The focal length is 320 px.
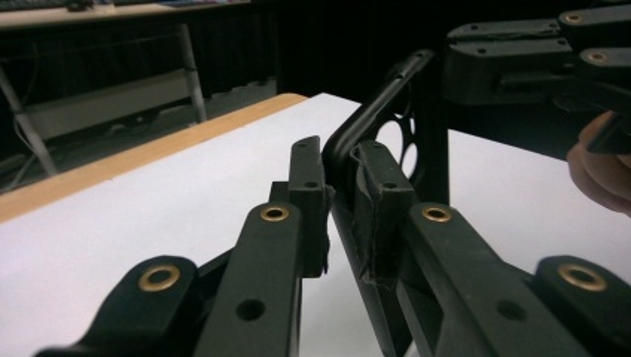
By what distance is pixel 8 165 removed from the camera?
164.9 centimetres

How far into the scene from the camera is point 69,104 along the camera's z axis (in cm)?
143.2

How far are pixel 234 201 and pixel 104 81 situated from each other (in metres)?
1.806

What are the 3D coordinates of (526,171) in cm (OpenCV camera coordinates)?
(27.1, -0.9, 41.2)

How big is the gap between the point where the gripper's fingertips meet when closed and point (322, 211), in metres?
0.027

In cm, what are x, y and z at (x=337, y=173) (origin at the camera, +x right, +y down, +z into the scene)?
(0.7, -0.2, 10.7)

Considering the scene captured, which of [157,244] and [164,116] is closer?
[157,244]

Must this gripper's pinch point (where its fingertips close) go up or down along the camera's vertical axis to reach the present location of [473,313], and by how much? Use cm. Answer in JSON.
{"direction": "down", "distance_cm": 1.9}

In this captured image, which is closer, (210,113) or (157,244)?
(157,244)

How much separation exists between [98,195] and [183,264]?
0.370 meters

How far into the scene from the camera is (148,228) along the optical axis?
318 millimetres

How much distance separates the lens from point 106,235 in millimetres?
310

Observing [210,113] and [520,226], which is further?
[210,113]

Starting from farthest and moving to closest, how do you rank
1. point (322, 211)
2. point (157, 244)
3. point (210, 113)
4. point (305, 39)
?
point (210, 113), point (305, 39), point (157, 244), point (322, 211)

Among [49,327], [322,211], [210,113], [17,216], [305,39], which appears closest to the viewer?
[322,211]

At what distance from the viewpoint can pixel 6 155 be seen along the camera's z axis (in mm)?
1646

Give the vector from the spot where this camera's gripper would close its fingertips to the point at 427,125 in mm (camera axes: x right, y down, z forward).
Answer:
(42, -26, 37)

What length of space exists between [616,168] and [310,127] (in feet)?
1.303

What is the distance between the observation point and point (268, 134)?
0.490 metres

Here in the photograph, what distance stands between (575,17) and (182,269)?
0.575 ft

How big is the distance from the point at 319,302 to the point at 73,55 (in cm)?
188.6

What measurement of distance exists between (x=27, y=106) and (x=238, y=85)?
4.386ft

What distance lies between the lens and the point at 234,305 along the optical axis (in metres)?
0.052

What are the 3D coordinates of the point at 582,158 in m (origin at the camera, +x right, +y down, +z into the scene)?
(0.144, -0.011, 0.173)

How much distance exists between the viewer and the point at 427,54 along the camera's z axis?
135mm

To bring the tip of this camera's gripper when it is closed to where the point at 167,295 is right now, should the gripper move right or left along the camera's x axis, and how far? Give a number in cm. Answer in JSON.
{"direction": "left", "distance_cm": 3.5}

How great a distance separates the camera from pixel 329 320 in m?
0.238
